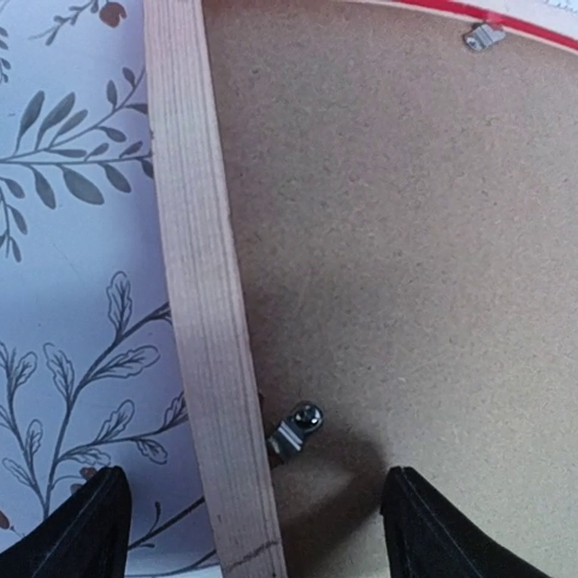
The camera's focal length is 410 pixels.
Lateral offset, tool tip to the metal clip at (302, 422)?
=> Best guess: 12 millimetres to the right.
